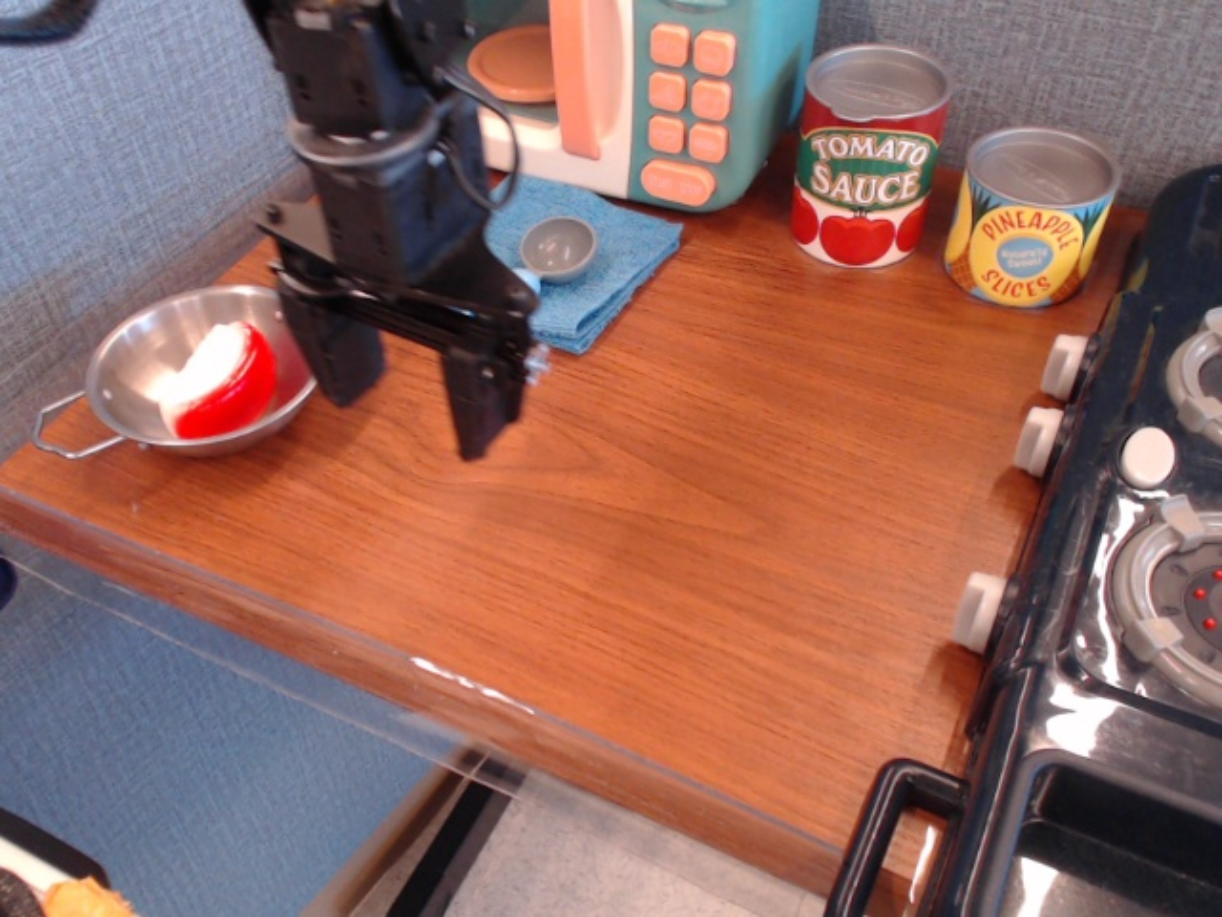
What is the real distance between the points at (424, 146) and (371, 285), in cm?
4.7
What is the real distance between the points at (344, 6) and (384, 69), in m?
0.02
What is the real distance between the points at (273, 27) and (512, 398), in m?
0.13
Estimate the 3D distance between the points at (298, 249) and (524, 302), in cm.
8.0
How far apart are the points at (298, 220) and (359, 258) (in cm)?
3.9
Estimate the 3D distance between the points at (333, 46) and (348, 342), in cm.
11.8
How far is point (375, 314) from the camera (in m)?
0.37
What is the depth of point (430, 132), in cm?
31.7
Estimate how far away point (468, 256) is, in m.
0.35
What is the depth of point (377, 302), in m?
0.36
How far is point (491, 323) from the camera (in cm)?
34.2
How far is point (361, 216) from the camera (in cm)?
32.8
